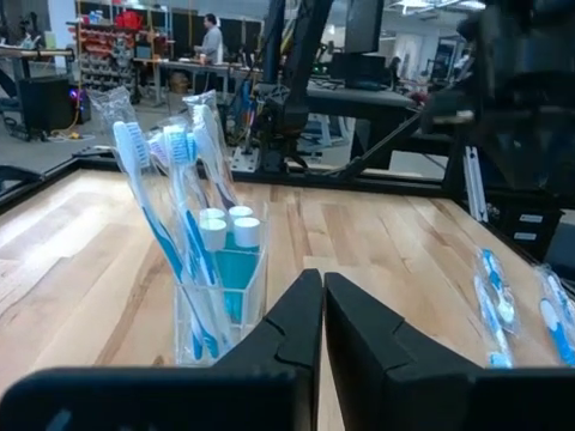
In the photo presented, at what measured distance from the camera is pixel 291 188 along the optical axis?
28.11 inches

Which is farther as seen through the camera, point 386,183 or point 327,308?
point 386,183

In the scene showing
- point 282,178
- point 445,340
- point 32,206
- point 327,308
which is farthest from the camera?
point 282,178

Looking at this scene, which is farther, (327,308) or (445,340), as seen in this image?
(445,340)

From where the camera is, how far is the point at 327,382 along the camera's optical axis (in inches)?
11.63

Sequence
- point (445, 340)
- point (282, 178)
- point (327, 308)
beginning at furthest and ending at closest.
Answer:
1. point (282, 178)
2. point (445, 340)
3. point (327, 308)

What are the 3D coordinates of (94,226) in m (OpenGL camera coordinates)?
(-0.248, -0.015, -0.495)

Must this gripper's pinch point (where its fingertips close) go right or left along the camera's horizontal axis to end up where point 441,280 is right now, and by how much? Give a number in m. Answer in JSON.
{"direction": "right", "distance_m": 0.172}

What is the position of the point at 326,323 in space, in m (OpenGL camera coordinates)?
(0.010, -0.027, -0.095)

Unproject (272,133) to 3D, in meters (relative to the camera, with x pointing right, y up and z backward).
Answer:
(-0.027, 0.149, -0.708)

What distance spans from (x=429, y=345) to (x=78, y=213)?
554 mm

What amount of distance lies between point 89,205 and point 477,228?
1.968 feet

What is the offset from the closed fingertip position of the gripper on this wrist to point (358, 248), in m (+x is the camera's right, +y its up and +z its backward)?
(0.084, -0.023, -0.403)

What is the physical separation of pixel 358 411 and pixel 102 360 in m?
0.28

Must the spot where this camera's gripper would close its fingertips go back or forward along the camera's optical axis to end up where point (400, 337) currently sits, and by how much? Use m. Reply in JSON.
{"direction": "back", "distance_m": 0.041}

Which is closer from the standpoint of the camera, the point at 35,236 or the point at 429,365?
the point at 429,365

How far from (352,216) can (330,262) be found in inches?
6.78

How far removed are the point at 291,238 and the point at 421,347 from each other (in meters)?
0.46

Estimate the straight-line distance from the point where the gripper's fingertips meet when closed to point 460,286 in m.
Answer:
0.40

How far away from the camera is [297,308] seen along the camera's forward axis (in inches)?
3.19

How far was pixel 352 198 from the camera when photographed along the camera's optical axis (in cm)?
70.7

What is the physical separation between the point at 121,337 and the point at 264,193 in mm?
397

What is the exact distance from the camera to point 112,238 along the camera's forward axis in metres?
0.47

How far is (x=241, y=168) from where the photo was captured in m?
0.73

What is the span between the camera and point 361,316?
3.02 inches

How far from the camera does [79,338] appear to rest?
31.1 centimetres

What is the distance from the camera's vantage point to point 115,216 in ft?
1.75
